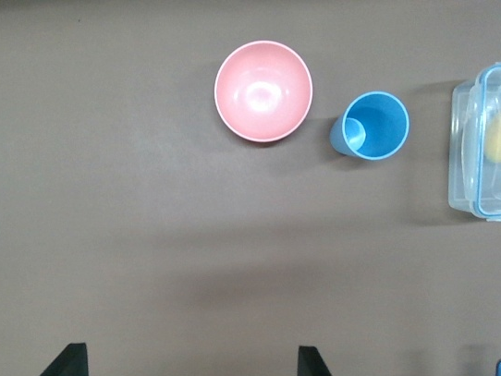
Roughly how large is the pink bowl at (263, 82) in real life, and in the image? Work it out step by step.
True size ≈ 13.7 cm
Edges: (263, 41), (263, 141)
Size in the image = 141 - 41 = 100 px
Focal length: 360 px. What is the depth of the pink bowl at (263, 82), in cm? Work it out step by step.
Depth = focal length * true size / size in the image = 360 * 13.7 / 100 = 49.3 cm
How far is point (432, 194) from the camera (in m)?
0.557
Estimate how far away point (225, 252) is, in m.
0.574
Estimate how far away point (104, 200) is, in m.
0.568
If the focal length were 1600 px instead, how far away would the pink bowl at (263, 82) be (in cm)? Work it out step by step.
Depth = focal length * true size / size in the image = 1600 * 13.7 / 100 = 219.2 cm
